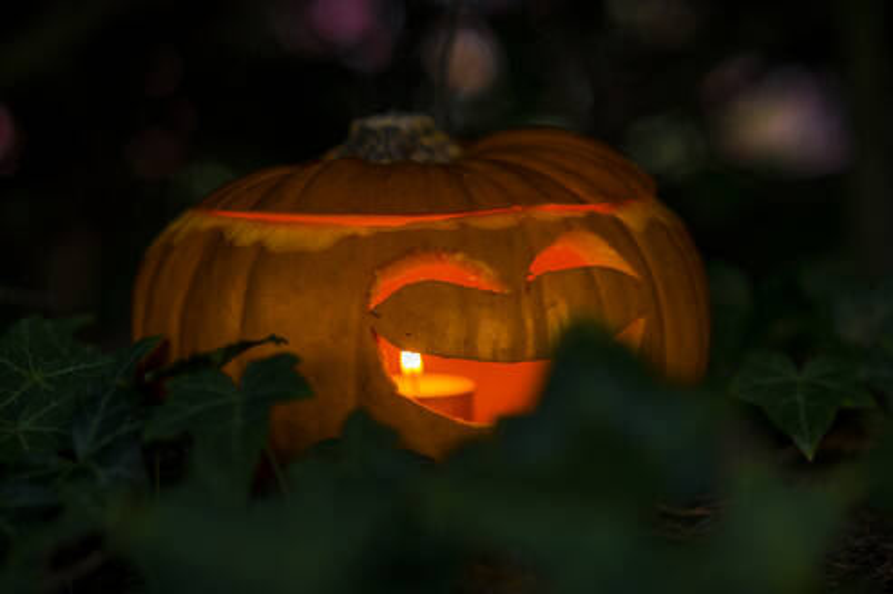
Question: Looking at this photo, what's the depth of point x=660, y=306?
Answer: 64.8 centimeters.

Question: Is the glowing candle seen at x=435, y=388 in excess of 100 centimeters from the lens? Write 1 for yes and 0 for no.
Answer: 0

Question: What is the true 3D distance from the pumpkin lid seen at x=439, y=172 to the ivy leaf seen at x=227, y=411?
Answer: 16.4 centimeters.

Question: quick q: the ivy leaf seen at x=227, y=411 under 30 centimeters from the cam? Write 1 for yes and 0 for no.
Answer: 0

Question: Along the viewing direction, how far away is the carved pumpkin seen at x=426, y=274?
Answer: 63.5 centimeters.

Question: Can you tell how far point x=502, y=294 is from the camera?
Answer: 60.5 centimeters.

